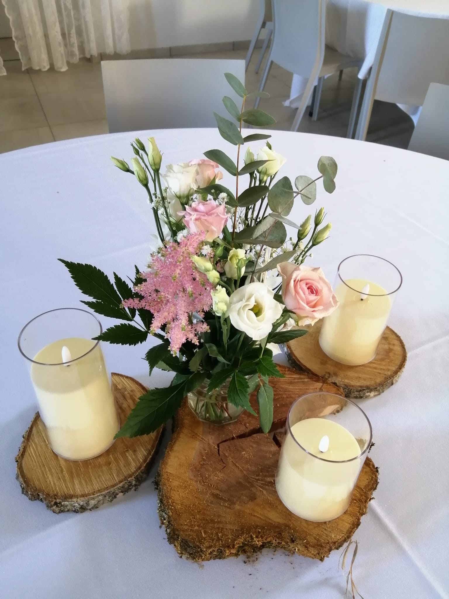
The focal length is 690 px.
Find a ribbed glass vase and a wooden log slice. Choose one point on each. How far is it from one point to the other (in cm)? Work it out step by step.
Ribbed glass vase: at (213, 405), depth ≈ 79.8 cm
Wooden log slice: at (243, 486), depth ≈ 75.8 cm
Difference in the image plane ≈ 9.0 cm
Depth difference = 79.8 - 75.8 = 4.0 cm
Distance = √(difference in the image plane² + depth difference²) = √(9.0² + 4.0²) = 9.8 cm
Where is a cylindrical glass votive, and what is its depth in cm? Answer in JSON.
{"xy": [70, 382], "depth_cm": 70.9}
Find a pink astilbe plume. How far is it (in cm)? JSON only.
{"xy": [175, 292], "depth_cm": 60.5}
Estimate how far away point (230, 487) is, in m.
0.756
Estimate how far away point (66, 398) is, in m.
0.713
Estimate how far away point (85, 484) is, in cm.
76.1
